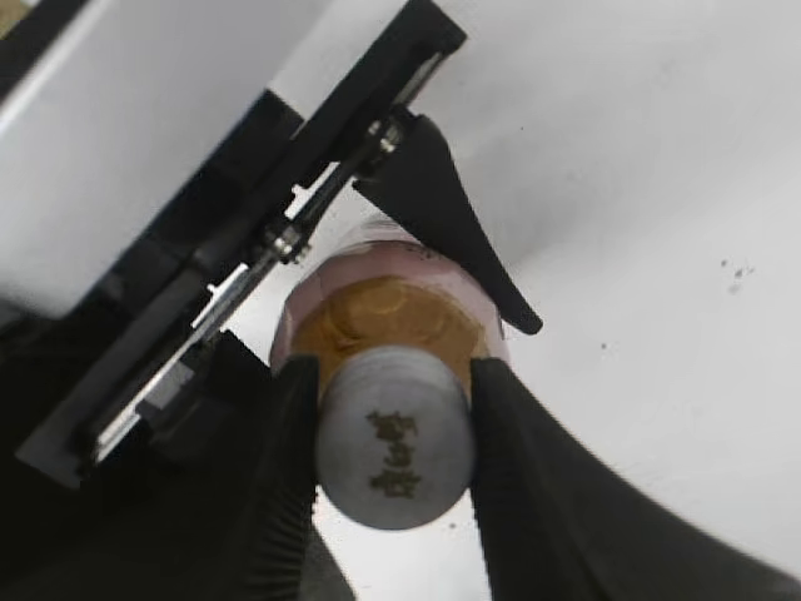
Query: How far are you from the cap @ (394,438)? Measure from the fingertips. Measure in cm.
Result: Approx. 1.9 centimetres.
